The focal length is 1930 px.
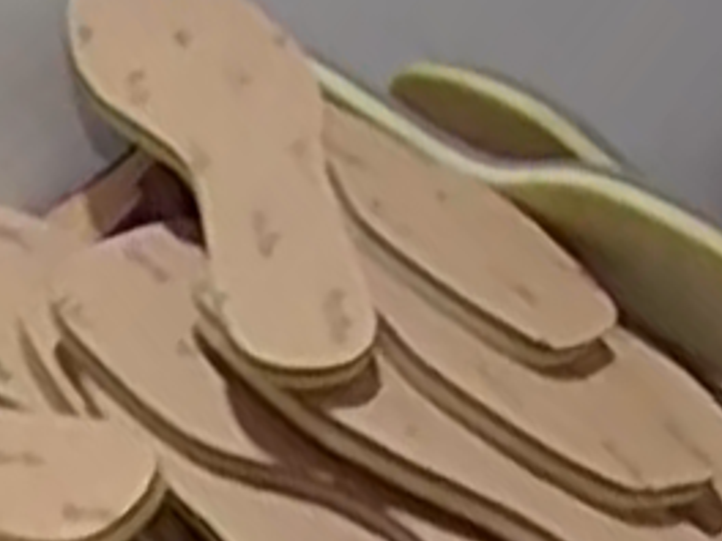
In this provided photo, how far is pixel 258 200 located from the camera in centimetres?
68.0

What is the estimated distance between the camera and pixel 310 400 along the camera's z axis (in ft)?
2.073

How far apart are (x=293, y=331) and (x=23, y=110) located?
0.243 meters

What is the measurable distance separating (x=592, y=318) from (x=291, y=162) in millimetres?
124

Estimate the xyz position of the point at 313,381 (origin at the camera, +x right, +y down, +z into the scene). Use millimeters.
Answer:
(-16, 36, 624)

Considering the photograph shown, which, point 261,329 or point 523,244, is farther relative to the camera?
point 523,244

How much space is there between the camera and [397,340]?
2.152 ft

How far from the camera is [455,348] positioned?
25.83 inches

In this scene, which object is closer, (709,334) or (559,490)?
(559,490)

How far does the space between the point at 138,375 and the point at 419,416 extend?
0.323 ft

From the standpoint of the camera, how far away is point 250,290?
64.2 centimetres

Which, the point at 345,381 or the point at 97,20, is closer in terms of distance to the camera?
the point at 345,381

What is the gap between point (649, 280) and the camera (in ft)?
2.393

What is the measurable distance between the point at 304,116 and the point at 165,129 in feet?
0.190

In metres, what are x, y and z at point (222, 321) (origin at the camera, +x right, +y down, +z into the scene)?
(-0.046, 0.017, 0.634)

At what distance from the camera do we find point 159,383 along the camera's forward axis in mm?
653

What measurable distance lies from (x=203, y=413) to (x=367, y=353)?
5.8 cm

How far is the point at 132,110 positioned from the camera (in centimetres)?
72.4

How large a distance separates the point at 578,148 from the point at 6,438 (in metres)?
0.254

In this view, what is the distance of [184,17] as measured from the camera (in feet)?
2.533

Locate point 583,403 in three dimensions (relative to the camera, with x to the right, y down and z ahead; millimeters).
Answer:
(74, 44, 644)
